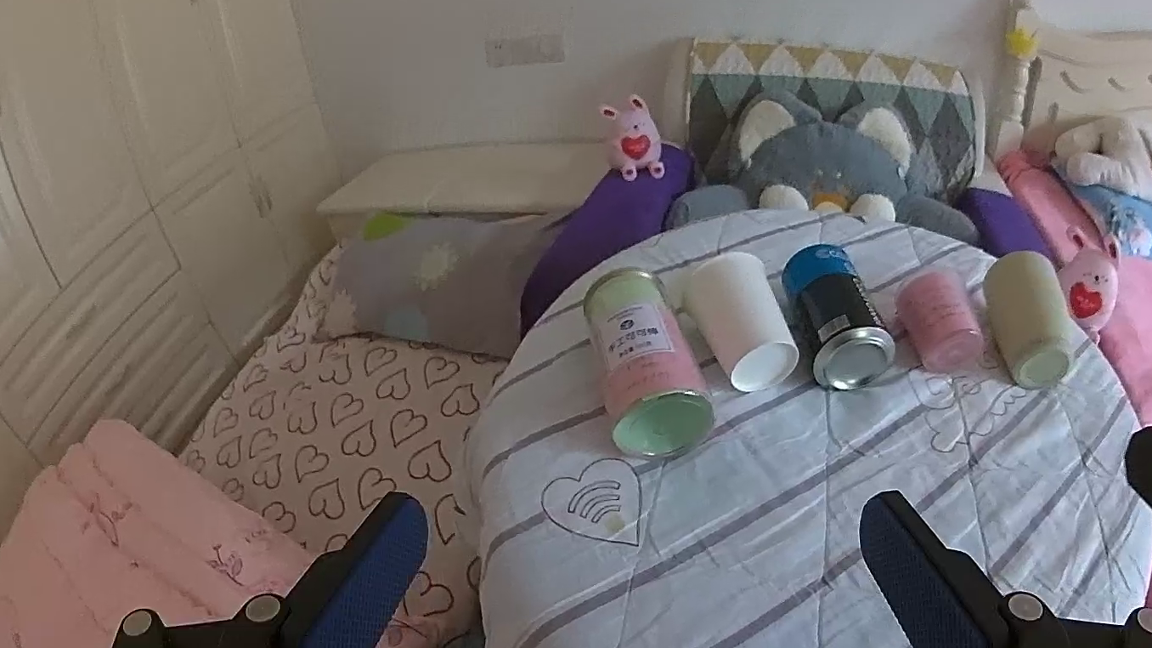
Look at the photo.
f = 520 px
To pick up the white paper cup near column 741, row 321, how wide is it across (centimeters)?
Approximately 5.9 centimeters.

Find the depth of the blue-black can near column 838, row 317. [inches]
That's 13.5 inches.

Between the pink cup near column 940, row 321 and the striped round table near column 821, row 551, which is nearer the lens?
It's the striped round table.

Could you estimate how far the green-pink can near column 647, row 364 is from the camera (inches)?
Somewhere near 12.3 inches.

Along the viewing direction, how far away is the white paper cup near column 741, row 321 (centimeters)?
I'd say 35.0 centimeters.

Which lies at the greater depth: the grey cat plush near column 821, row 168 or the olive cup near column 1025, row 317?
It's the grey cat plush.

